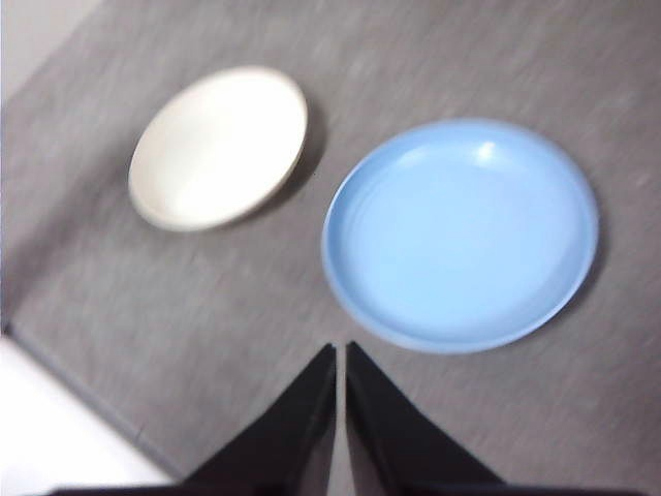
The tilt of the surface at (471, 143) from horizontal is 42 deg.
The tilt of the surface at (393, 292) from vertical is 88 deg.
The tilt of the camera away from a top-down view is 33 deg.
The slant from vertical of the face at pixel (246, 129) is 81 deg.
